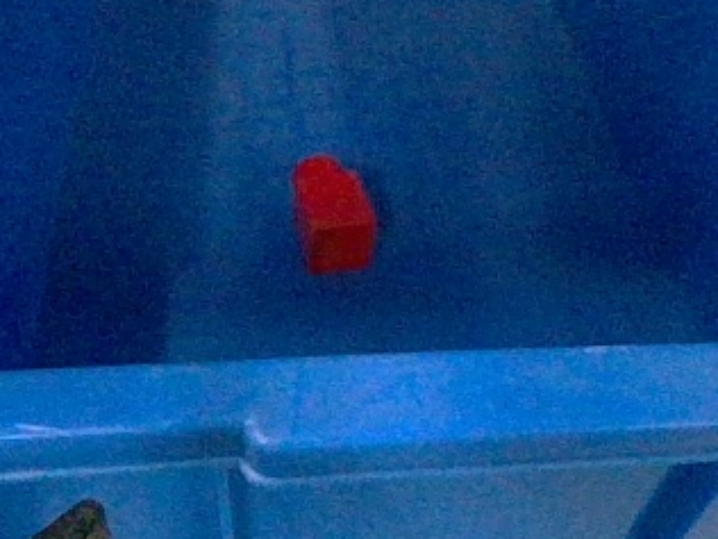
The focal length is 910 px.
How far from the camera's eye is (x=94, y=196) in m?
0.478

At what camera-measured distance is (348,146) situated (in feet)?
1.715

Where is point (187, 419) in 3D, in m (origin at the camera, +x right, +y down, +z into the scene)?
(-0.035, 0.030, 0.183)

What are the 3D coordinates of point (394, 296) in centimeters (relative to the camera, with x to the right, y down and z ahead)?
(1.7, 1.4, 44.8)

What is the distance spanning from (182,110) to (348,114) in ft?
0.311

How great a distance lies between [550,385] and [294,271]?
271 millimetres

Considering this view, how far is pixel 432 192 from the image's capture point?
19.76 inches

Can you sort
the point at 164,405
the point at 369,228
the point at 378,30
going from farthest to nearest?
the point at 378,30 → the point at 369,228 → the point at 164,405

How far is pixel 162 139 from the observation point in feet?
1.686

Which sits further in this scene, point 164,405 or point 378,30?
point 378,30

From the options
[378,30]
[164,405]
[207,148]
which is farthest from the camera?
[378,30]

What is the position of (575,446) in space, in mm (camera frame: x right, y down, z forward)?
(46, 38, 191)

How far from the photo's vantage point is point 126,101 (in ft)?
1.744

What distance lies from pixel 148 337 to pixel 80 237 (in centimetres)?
7.3

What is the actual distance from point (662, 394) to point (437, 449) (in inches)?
2.07

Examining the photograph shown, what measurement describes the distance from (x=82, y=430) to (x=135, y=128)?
1.185 ft

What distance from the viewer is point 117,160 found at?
498mm

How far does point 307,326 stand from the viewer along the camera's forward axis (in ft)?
1.415

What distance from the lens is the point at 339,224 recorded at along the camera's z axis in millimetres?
429

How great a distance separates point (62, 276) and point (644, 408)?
1.057 ft

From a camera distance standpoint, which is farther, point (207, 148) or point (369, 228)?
point (207, 148)

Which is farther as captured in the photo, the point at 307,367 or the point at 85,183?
the point at 85,183

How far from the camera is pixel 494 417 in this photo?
18.8 cm
